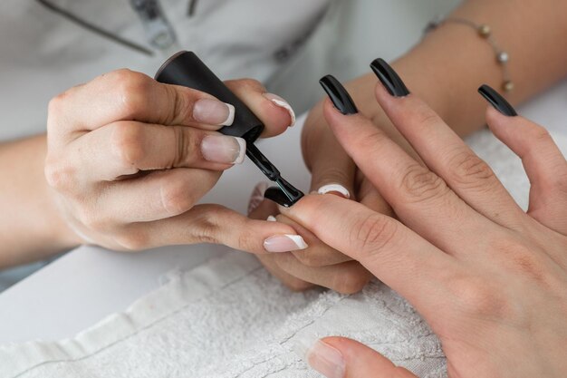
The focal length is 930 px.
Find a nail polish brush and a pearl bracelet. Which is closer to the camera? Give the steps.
Nail polish brush: at (242, 121), depth ≈ 30.5 cm
Pearl bracelet: at (485, 35), depth ≈ 41.2 cm
Depths: 30.5 < 41.2
Closer: nail polish brush
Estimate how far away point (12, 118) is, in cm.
40.6
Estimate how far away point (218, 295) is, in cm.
35.1
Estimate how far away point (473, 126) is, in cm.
40.3
